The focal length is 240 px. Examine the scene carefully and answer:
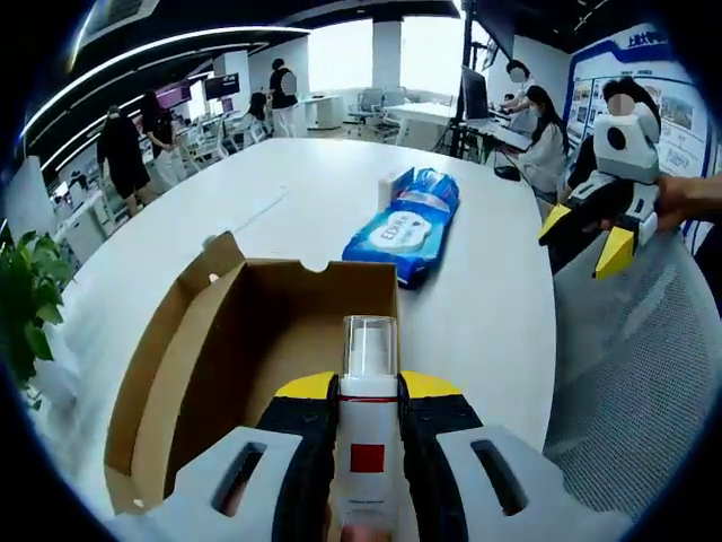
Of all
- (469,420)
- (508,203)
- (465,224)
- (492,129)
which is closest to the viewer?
(469,420)

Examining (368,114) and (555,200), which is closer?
(555,200)

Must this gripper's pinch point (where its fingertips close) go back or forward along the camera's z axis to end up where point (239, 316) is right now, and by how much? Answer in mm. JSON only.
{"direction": "forward", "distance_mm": 83}

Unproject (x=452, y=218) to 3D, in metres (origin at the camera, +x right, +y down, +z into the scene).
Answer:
(0.161, -0.099, 0.436)

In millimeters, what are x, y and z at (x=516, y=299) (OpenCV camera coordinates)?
(208, 43, 292)

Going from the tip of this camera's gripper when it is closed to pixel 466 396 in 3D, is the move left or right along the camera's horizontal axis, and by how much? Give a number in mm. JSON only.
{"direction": "right", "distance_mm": 101}

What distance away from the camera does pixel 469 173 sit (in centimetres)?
62.3

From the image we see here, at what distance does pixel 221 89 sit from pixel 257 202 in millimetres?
3664

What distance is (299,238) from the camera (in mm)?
389

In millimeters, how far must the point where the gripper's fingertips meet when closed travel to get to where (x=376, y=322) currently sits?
26

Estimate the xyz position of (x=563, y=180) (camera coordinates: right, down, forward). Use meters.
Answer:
(1.415, -0.652, 1.221)

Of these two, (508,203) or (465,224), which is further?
(508,203)

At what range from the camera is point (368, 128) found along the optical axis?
402.7 centimetres

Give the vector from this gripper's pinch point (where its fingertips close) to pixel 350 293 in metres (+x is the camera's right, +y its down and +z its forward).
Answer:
(-0.017, -0.027, 0.112)

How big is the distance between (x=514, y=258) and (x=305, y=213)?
397 mm

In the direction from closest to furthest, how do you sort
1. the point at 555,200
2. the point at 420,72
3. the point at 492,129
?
the point at 492,129 → the point at 555,200 → the point at 420,72

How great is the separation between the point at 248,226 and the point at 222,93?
3748 mm

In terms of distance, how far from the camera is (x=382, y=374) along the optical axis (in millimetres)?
102

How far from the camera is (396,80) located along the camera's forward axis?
3.65 meters

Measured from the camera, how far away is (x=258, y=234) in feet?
1.32

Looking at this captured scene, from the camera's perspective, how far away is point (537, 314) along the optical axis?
0.27 m

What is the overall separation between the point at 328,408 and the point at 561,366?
0.32 meters

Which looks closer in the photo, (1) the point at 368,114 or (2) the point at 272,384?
(2) the point at 272,384

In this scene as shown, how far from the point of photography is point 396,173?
444mm

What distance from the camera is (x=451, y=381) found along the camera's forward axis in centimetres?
21.9

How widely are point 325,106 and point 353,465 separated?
16.617 feet

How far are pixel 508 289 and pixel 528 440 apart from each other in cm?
21.4
